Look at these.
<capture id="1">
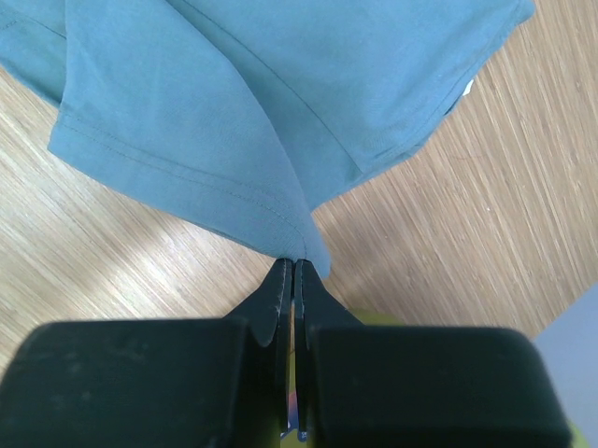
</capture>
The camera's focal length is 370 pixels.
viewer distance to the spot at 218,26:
23.3 cm.
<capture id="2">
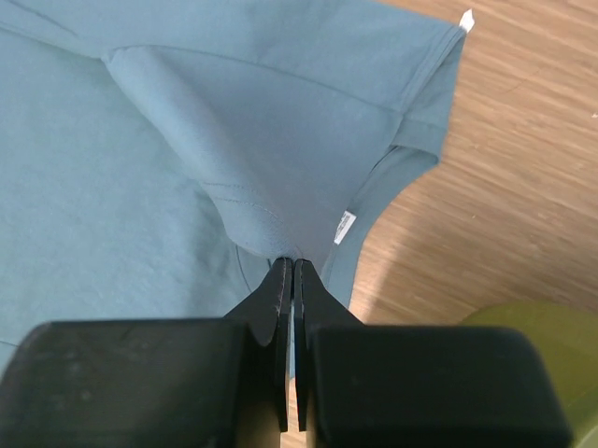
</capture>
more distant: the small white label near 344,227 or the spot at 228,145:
The small white label near 344,227.
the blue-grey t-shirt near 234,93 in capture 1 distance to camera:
21.2 cm.
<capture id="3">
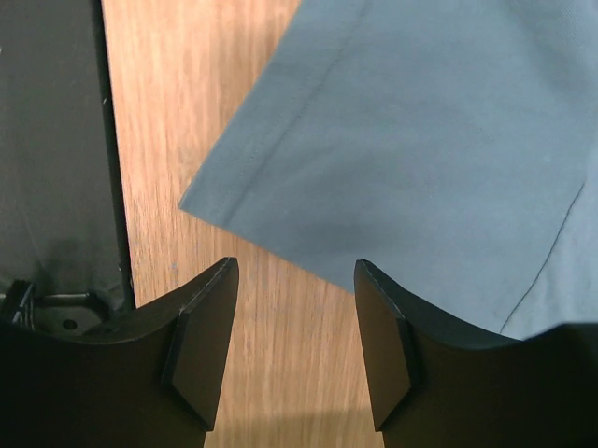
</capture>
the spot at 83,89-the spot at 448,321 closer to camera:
The spot at 448,321.
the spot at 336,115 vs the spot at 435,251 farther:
The spot at 435,251.
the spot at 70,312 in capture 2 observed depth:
30.2 cm.
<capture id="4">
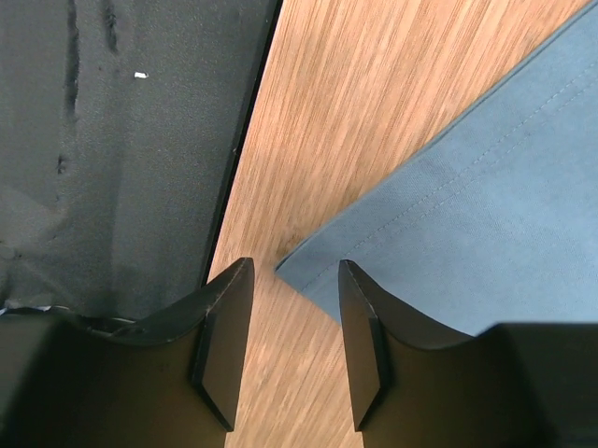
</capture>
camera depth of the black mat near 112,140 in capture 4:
13.3 cm.
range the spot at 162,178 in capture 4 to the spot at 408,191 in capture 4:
9.8 cm.
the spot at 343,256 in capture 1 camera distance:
31.3 cm.
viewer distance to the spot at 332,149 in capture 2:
27.5 cm.
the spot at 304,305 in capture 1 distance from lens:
9.4 cm.
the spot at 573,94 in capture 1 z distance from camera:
35.4 cm.
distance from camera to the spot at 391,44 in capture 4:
12.6 cm.
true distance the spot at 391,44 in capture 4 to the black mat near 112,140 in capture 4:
10.5 cm.
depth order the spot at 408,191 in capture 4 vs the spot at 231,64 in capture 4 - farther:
The spot at 408,191 in capture 4.
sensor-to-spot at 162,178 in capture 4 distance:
14.1 cm.
